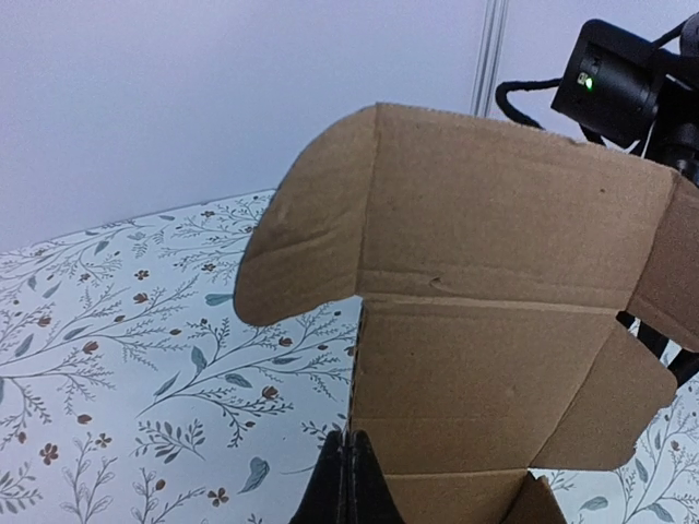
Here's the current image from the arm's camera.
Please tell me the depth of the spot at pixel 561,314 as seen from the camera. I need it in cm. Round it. Maybe 10 centimetres.
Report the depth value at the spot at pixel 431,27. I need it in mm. Approximately 553 millimetres.
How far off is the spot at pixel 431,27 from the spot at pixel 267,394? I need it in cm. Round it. Somewhere around 62 centimetres.
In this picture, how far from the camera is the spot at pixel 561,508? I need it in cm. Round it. Its depth is about 18 centimetres.
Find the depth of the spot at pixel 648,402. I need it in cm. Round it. Roughly 11 centimetres.
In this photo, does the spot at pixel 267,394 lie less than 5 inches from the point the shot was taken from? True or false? False
